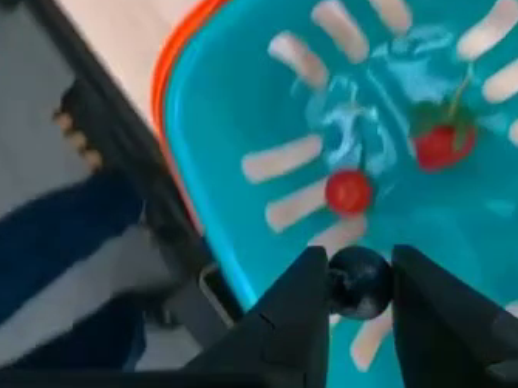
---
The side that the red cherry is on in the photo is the right.
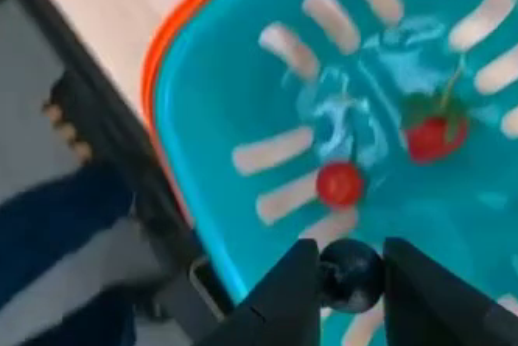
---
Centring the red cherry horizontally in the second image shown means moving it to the left.
